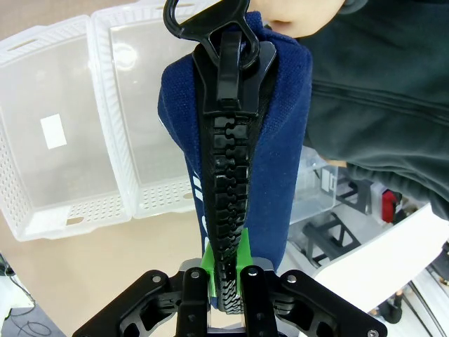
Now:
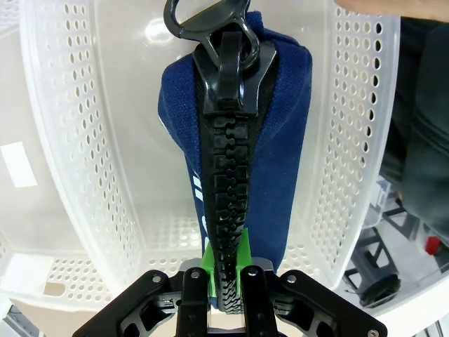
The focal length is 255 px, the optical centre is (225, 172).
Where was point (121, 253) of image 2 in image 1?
[128, 173]
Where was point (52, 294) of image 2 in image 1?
[73, 223]
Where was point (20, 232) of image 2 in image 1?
[44, 189]
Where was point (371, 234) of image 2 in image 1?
[331, 218]
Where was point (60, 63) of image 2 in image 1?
[103, 60]
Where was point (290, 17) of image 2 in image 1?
hidden
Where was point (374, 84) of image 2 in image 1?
hidden
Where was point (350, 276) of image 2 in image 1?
[319, 261]
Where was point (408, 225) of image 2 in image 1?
[361, 200]
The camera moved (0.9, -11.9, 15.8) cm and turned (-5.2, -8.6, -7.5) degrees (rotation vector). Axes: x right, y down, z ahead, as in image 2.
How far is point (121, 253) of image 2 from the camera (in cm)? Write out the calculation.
In image 1: (128, 173)
Lens distortion: too large to triangulate
Depth by eye: about 21.0 cm
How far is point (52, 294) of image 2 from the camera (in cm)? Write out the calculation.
In image 1: (73, 223)
Lens distortion: too large to triangulate
Depth by eye: about 21.7 cm
